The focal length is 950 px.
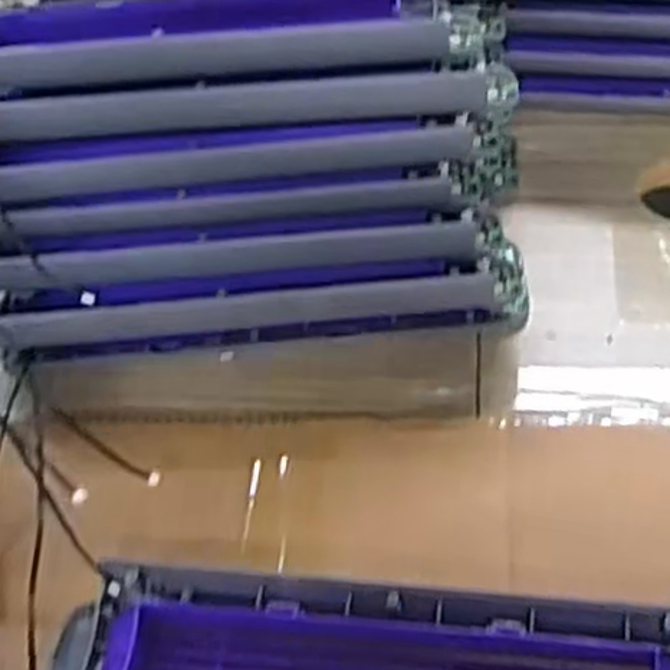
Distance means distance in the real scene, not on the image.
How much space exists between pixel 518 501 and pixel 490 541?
0.080ft

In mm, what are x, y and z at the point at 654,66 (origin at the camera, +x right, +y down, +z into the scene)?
(207, -173, 584)

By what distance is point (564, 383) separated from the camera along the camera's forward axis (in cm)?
51.0

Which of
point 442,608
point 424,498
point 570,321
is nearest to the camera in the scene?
point 442,608

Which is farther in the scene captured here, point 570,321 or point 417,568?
point 570,321

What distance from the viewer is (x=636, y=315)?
1.737 ft

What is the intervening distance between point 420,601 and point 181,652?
0.106m

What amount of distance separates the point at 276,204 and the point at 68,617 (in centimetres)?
21.8

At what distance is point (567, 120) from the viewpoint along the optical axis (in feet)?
2.101

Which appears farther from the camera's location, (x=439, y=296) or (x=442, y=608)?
(x=439, y=296)

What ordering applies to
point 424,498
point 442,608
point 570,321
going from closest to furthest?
point 442,608 < point 424,498 < point 570,321

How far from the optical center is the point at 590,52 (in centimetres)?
58.9

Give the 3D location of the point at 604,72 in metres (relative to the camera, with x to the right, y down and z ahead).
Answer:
(0.176, -0.171, 0.594)

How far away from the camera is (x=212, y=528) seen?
19.51 inches

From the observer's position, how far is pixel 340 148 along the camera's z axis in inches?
19.04

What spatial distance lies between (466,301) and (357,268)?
2.31 inches

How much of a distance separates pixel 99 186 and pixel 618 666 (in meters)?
0.327

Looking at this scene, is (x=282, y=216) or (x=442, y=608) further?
(x=282, y=216)

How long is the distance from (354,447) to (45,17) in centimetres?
28.3

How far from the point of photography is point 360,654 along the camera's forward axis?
427mm

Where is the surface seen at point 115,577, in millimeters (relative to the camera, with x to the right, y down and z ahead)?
(-97, 108, 457)

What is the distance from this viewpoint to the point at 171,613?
1.462 ft

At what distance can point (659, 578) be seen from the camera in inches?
17.94
